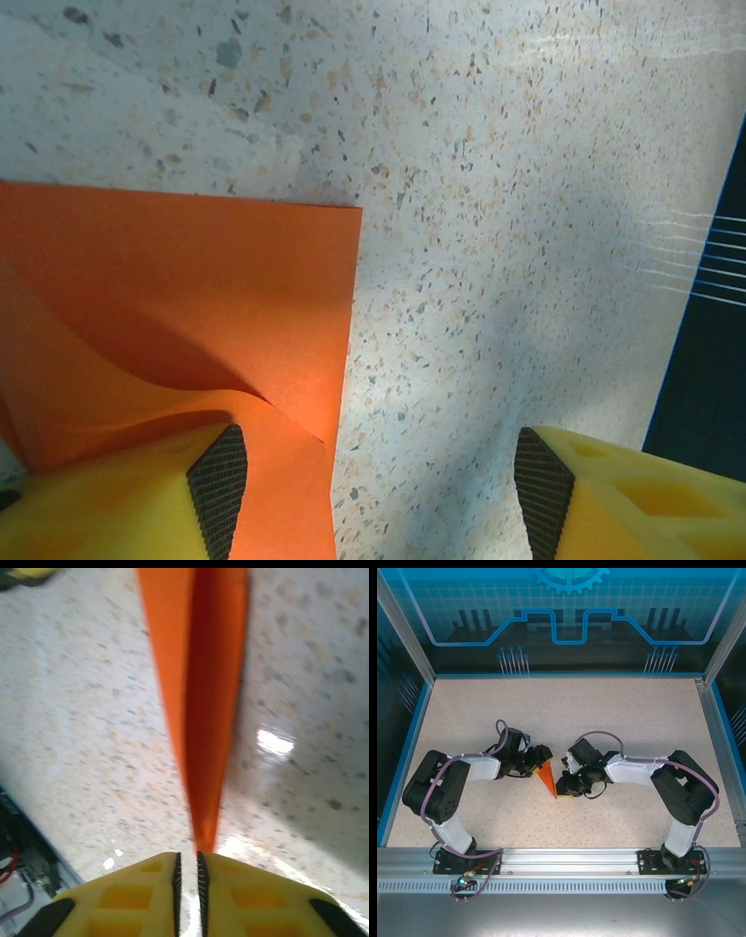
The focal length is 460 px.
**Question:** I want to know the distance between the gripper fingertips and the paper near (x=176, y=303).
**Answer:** roughly 4.9 centimetres

